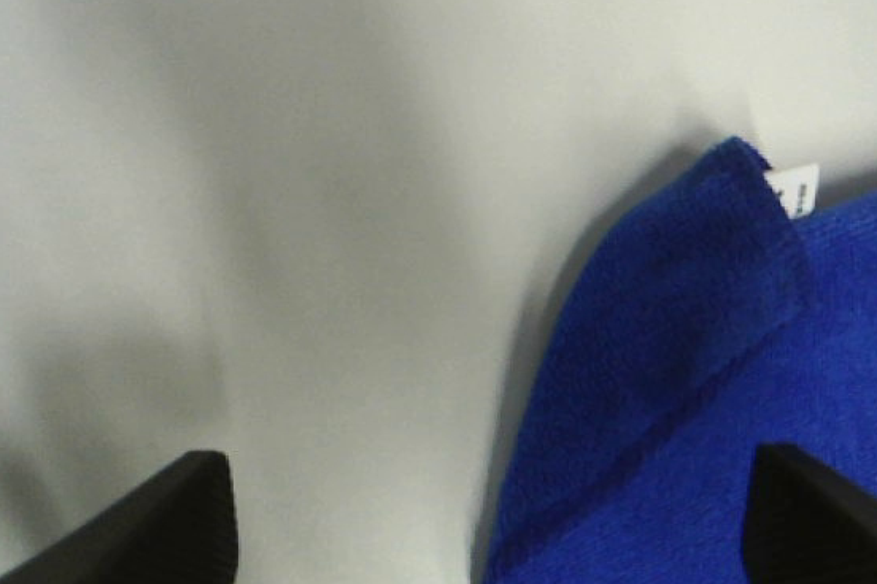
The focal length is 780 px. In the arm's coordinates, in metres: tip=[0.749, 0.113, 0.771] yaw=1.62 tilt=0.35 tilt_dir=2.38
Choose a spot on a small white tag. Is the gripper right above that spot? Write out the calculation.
Small white tag: pixel (795, 186)
Spot straight below the gripper: (434, 429)
Offset right in the picture ≈ 0.070 m
Offset up in the picture ≈ 0.051 m
Picture right, in the arm's axes = (cos(yaw), sin(yaw)) = (cos(1.62), sin(1.62)) = (-0.049, 0.999)
Picture up, in the arm's axes = (-sin(yaw), cos(yaw)) = (-0.999, -0.049)
Move = offset right × picture right + offset up × picture up = 0.070 × (-0.049, 0.999) + 0.051 × (-0.999, -0.049) = (-0.054, 0.067) m
Goal = tip + move = (0.749, 0.113) + (-0.054, 0.067) = (0.695, 0.180) m
Length of the move = √((-0.054)² + 0.067²) = 0.086 m
Lined up (within 0.02 m)? 0.086 ≥ 0.02, so no
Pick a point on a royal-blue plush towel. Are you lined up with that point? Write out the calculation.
Royal-blue plush towel: pixel (723, 326)
Spot straight below the gripper: (434, 429)
Offset right in the picture ≈ 0.050 m
Offset up in the picture ≈ 0.024 m
Picture right, in the arm's axes = (cos(yaw), sin(yaw)) = (cos(1.62), sin(1.62)) = (-0.049, 0.999)
Picture up, in the arm's axes = (-sin(yaw), cos(yaw)) = (-0.999, -0.049)
Move = offset right × picture right + offset up × picture up = 0.050 × (-0.049, 0.999) + 0.024 × (-0.999, -0.049) = (-0.026, 0.049) m
Goal = tip + move = (0.749, 0.113) + (-0.026, 0.049) = (0.723, 0.162) m
Length of the move = √((-0.026)² + 0.049²) = 0.055 m
Lined up (within 0.02 m)? 0.055 ≥ 0.02, so no
